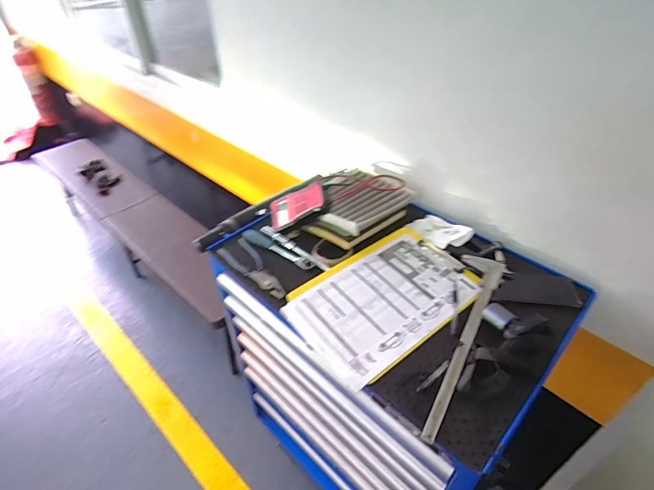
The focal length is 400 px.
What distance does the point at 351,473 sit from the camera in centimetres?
96.1

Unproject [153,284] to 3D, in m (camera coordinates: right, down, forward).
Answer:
(-0.892, 0.202, 2.044)

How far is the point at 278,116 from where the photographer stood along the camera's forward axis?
4.050ft

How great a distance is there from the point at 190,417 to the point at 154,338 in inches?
16.73

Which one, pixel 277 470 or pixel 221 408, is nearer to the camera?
pixel 277 470

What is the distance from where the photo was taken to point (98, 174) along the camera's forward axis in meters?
2.048

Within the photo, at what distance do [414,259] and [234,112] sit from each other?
35.37 inches

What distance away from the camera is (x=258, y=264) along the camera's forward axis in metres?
0.838

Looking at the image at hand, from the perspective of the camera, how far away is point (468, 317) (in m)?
0.752

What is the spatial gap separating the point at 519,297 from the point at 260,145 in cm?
97.7

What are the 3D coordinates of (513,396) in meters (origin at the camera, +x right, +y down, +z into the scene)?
(0.281, 0.228, 0.601)

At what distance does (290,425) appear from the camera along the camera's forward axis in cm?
113.1

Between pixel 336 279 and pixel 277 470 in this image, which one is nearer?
pixel 336 279

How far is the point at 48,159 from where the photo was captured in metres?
2.256

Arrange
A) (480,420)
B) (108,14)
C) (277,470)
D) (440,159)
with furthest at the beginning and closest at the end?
(108,14), (277,470), (440,159), (480,420)

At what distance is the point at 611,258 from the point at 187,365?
162.7cm

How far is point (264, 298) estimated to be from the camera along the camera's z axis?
78.2 centimetres

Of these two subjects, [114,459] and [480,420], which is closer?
[480,420]

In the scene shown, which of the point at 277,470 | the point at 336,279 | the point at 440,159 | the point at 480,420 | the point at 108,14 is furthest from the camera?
the point at 108,14

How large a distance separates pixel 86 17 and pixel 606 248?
2.181m

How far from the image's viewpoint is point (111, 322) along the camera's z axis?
6.061 ft

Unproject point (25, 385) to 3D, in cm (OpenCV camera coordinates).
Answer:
(-120.1, 56.2, 158.8)

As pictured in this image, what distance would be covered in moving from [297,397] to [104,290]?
5.038 feet
